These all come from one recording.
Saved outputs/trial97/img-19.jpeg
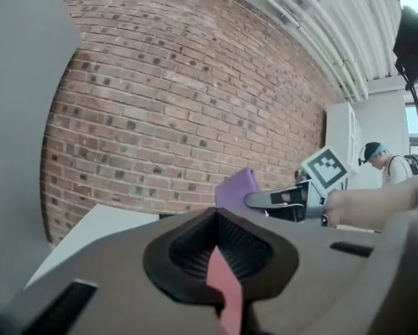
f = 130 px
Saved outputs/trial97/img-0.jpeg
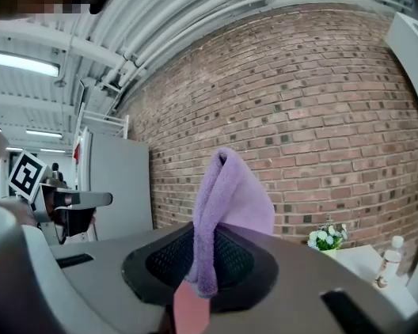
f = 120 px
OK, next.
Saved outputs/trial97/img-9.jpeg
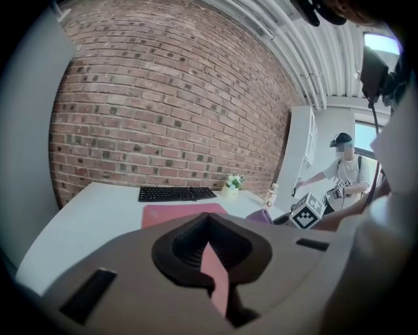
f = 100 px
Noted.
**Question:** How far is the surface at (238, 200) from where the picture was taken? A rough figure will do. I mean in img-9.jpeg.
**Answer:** Around 66 cm.

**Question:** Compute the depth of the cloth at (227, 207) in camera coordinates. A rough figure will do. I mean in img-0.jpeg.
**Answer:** Around 10 cm.

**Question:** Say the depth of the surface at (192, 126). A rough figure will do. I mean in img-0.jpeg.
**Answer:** Around 85 cm.

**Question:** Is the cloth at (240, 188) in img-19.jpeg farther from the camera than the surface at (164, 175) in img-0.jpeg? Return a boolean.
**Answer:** False

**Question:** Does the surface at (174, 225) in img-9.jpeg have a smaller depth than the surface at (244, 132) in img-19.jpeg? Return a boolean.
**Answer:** True

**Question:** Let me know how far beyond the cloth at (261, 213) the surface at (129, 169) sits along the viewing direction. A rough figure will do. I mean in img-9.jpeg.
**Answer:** Around 16 cm.

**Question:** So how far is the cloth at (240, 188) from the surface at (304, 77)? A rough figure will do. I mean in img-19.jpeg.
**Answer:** Around 145 cm.

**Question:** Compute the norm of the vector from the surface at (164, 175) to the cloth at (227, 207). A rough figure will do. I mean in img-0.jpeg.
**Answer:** Around 98 cm.

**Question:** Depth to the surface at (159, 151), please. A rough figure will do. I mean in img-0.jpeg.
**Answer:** Around 103 cm.

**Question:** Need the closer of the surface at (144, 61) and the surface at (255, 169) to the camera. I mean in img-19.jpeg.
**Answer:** The surface at (144, 61).

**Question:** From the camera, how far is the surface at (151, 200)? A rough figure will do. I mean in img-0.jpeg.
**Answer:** Around 109 cm.

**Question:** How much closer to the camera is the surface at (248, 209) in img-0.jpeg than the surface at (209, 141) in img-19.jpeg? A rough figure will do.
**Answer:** 55 cm.

